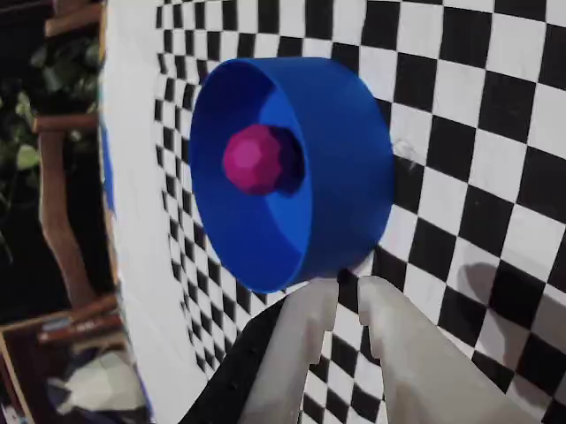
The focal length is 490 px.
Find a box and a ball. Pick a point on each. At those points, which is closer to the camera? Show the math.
Box: at (350, 167), depth ≈ 17.1 cm
Ball: at (256, 160), depth ≈ 21.3 cm
Compare the depths: 17.1 < 21.3
Closer to the camera: box
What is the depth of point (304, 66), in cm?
18.3
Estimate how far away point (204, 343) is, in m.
0.406
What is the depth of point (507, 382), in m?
0.158
